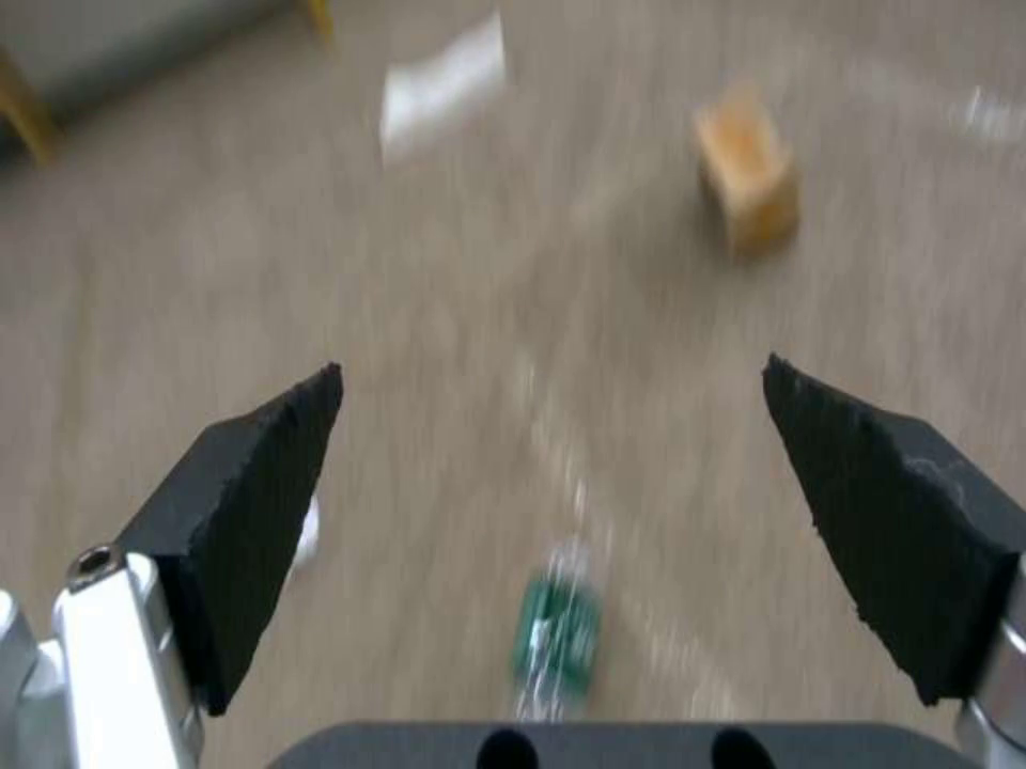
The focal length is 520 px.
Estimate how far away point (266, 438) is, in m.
0.09
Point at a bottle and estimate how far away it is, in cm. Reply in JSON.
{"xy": [557, 636], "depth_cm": 37.7}
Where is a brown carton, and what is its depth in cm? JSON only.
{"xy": [749, 182], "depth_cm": 54.2}
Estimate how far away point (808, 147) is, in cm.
63.3
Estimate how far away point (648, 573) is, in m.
0.43
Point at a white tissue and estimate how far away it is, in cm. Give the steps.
Pixel: (445, 85)
Edge pixels: (380, 121), (506, 56)
Span in the image = sqrt((506 - 380)^2 + (121 - 56)^2) = 142 px
Real span: about 23.3 cm
Distance from the camera = focal length * real span / span in the image = 520 * 23.3 / 142 = 85.3 cm
